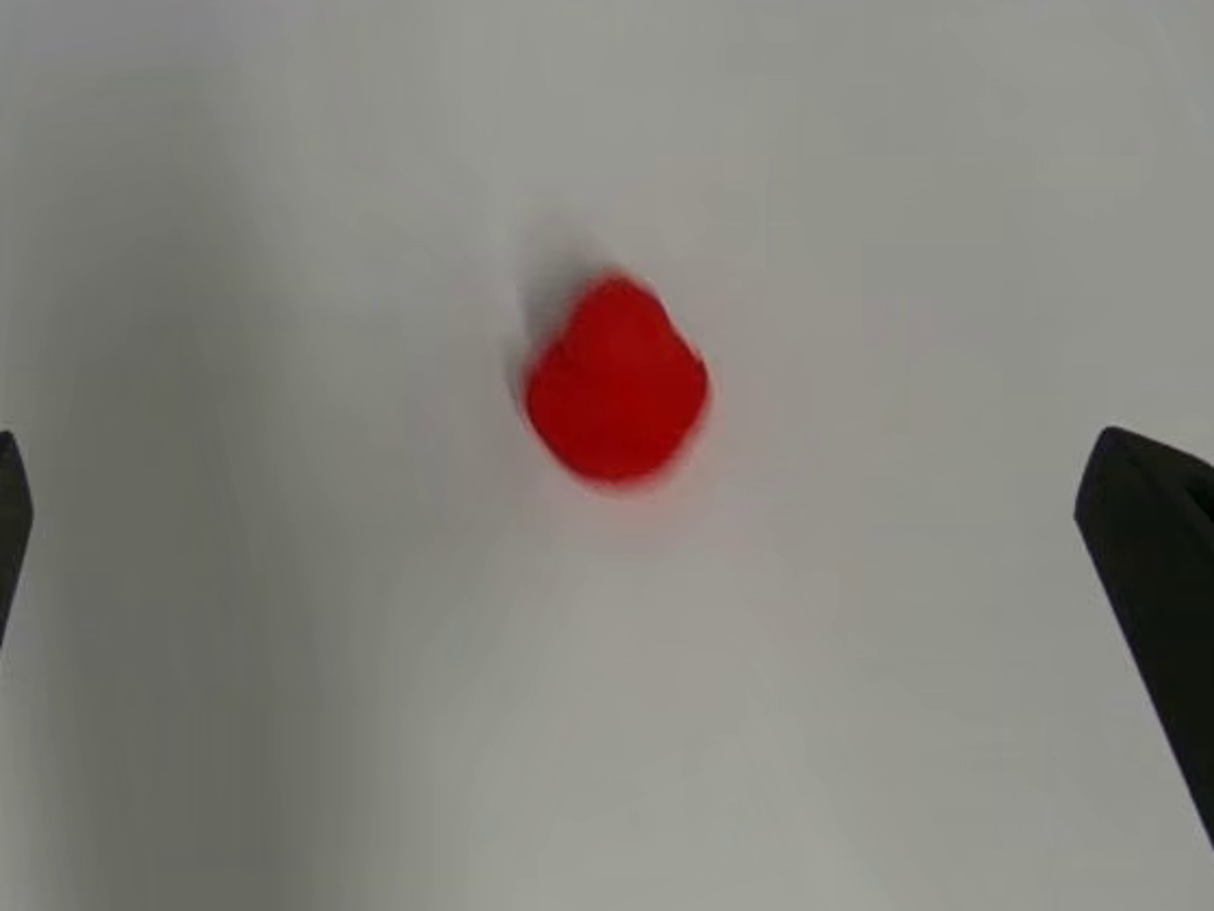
Can you tell how far the duck located at (616,382) is from the camera? Roughly is fine.
Answer:
It's roughly 339 millimeters from the lens.
How wide do my fingers need to spread to hold the duck located at (616,382)? Roughly is fine.
Answer:
That'd be about 42 millimeters.
